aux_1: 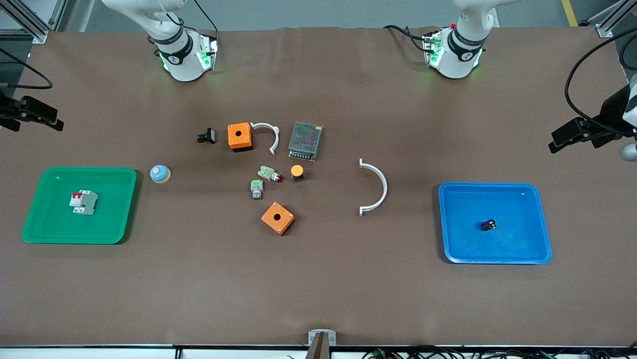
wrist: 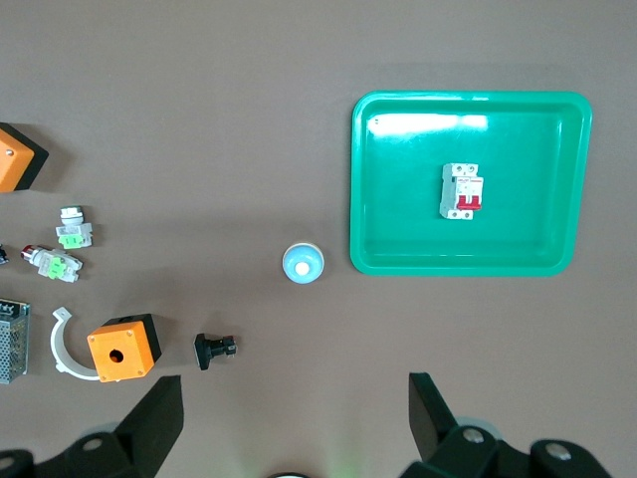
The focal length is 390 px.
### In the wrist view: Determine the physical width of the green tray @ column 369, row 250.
33.1 cm.

